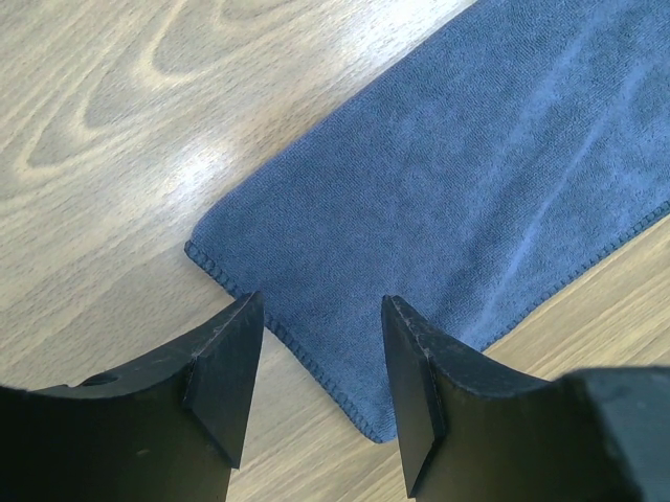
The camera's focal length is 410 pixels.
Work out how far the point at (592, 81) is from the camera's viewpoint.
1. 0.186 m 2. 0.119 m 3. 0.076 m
1
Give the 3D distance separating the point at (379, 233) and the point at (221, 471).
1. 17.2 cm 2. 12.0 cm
2
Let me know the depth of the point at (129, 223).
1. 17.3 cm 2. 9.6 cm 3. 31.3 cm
1
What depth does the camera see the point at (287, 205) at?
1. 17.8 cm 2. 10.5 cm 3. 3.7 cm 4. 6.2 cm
1
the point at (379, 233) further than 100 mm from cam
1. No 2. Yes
2
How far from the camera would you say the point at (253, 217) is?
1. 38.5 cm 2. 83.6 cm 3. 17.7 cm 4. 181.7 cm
3
